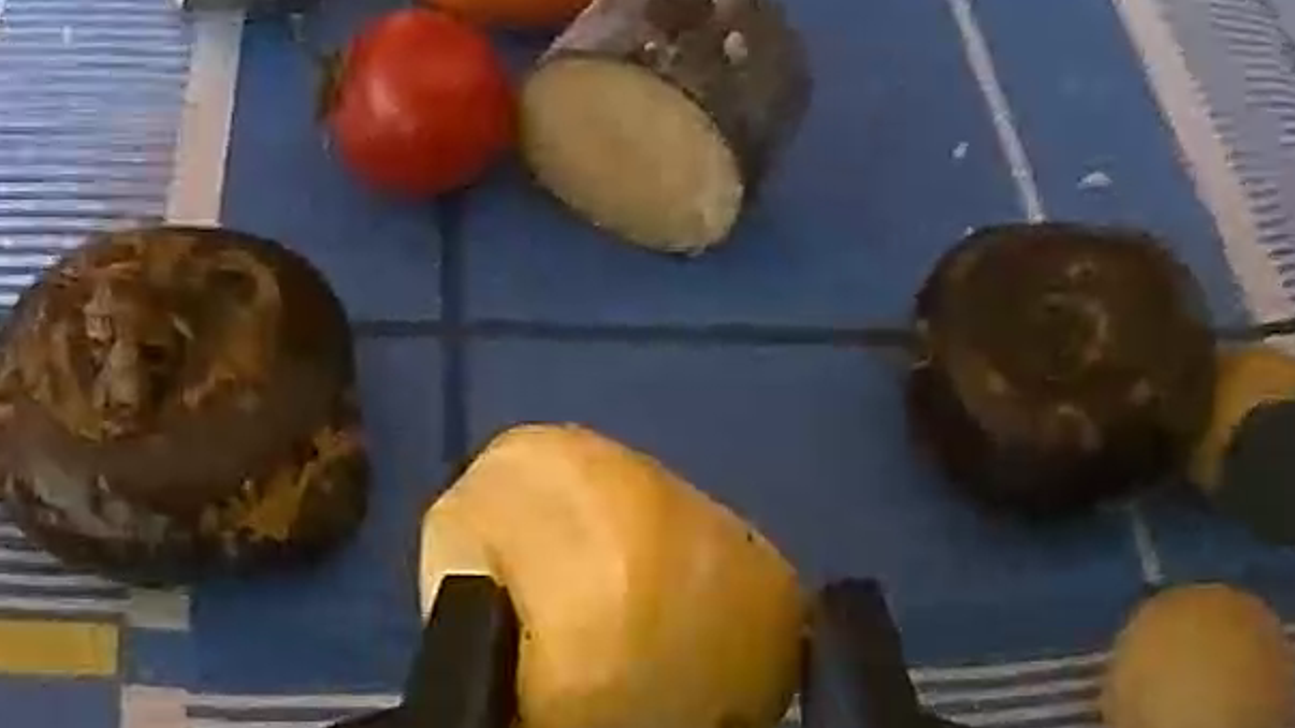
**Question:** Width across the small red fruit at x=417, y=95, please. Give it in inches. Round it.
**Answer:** ~1 in

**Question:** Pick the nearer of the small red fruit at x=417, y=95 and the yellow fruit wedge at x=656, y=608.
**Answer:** the yellow fruit wedge

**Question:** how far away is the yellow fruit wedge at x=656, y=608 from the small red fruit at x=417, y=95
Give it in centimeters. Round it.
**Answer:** ~9 cm

